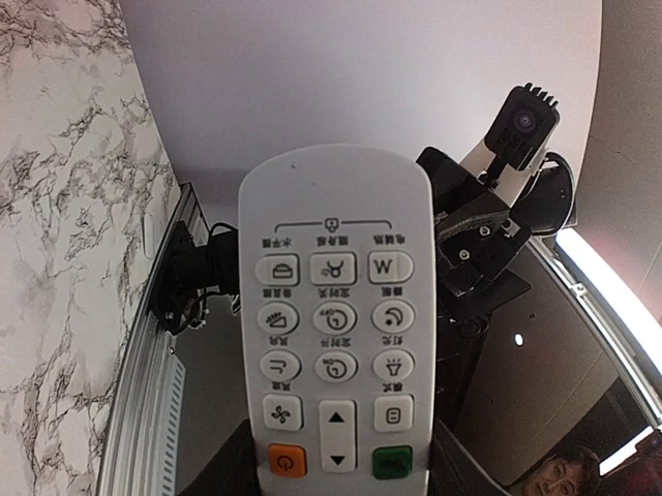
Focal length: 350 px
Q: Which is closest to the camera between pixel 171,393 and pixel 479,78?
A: Pixel 171,393.
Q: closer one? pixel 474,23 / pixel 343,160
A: Pixel 343,160.
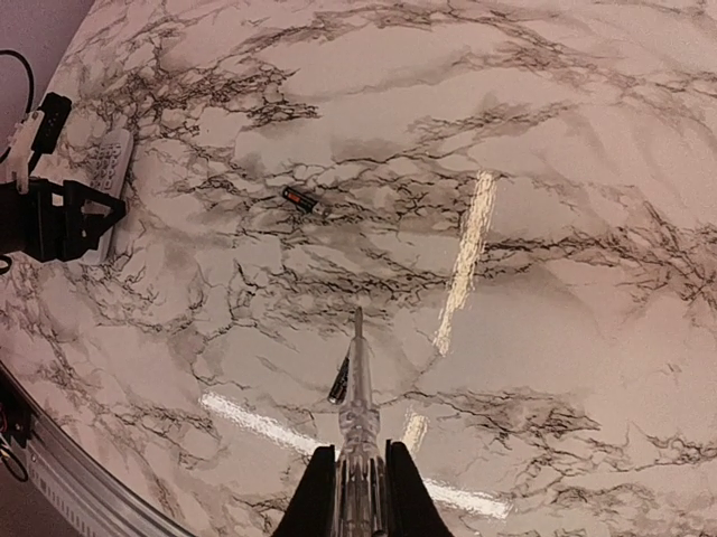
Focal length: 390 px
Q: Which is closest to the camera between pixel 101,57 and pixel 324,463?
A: Pixel 324,463.
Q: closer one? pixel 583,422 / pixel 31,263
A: Pixel 583,422.
